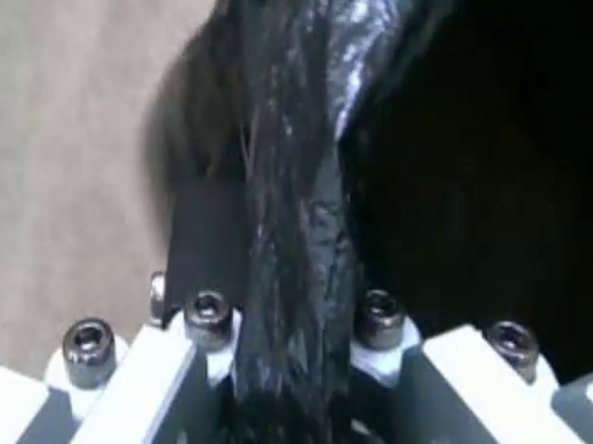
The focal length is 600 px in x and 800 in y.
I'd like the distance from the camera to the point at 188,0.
The point at 188,0 sits about 506 millimetres away.

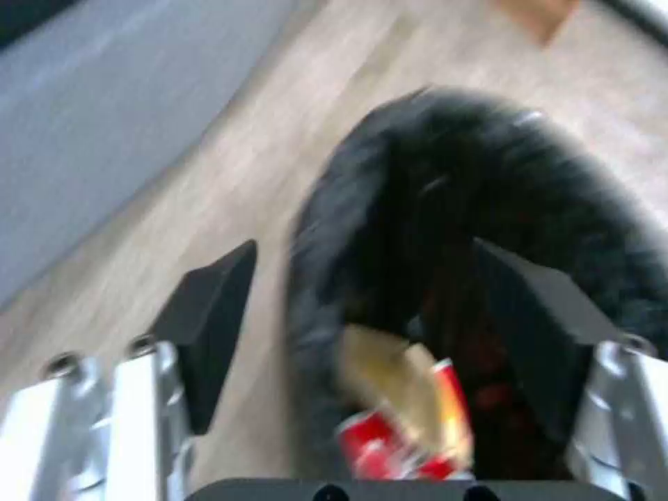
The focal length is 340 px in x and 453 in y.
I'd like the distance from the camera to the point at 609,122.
The point at 609,122 sits about 756 millimetres away.

